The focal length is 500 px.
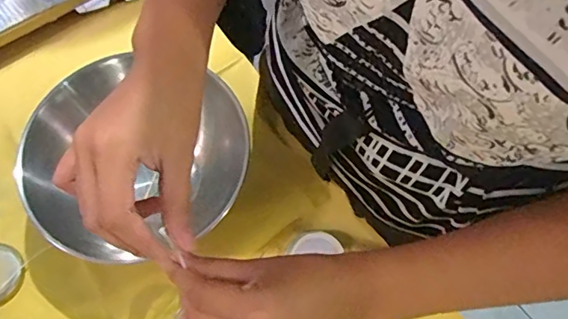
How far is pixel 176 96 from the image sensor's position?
0.30 meters

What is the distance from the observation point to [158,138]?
0.944ft

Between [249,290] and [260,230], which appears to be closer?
[249,290]

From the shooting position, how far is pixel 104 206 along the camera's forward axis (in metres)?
0.27

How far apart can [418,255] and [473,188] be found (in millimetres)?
68

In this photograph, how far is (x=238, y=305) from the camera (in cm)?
29.5

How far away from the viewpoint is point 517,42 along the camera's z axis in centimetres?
20.0

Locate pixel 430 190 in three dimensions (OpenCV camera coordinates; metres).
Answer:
(0.112, 0.024, 0.381)

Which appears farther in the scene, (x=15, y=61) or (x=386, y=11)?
(x=15, y=61)

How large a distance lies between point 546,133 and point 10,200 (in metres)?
0.60

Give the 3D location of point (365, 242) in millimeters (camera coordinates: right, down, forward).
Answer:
(95, 96, 577)

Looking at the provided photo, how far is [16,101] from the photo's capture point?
0.68m

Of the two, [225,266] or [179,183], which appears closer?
[179,183]

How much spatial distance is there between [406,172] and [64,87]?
1.319 ft

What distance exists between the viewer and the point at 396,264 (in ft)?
1.10

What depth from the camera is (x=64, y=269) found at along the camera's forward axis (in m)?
0.58

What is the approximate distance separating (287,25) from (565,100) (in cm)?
25.2

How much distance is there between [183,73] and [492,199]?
9.25 inches

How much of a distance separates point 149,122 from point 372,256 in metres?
0.17

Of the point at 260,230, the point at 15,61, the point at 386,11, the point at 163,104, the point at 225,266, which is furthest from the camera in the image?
the point at 15,61

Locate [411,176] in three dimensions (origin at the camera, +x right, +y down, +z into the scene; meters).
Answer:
(0.096, 0.013, 0.376)

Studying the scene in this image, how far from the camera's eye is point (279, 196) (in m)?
0.60

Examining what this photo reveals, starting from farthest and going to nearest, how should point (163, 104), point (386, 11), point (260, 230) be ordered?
1. point (260, 230)
2. point (163, 104)
3. point (386, 11)
